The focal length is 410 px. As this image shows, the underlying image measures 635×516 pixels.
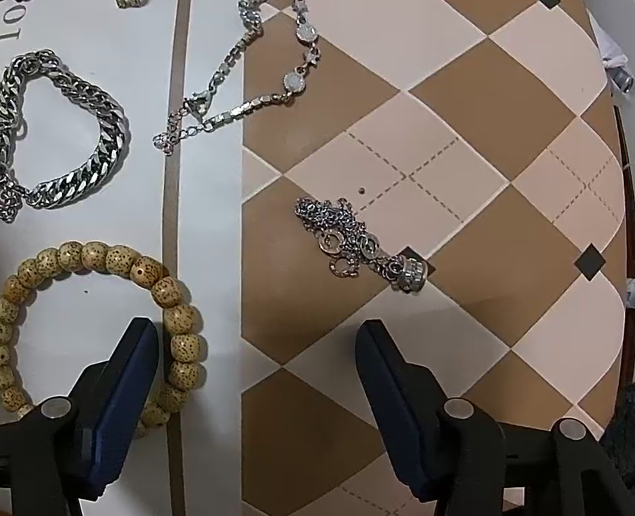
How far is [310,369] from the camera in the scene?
129 millimetres

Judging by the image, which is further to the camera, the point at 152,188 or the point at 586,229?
the point at 586,229

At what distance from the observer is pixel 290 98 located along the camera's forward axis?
0.417 feet

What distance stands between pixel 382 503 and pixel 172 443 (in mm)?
79

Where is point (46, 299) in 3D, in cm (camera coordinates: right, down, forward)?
(-8.9, 1.6, 11.5)

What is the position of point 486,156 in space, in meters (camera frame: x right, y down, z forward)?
(0.062, -0.035, 0.137)

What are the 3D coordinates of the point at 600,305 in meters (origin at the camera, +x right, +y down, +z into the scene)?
(0.123, 0.023, 0.146)

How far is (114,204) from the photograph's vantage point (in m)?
0.12

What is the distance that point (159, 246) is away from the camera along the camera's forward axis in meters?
0.12

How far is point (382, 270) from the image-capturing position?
0.13 metres

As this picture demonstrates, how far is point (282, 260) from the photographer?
5.01 inches

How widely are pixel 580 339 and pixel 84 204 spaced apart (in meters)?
0.20

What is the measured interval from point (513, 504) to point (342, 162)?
162 millimetres

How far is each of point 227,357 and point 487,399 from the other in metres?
0.10

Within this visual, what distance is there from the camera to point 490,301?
13.8 centimetres

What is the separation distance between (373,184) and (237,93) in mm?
53

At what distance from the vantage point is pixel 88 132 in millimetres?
117

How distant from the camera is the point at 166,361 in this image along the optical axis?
0.12 metres

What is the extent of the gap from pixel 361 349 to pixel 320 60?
0.311ft

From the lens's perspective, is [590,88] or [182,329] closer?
[182,329]

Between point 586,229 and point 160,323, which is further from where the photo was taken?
point 586,229
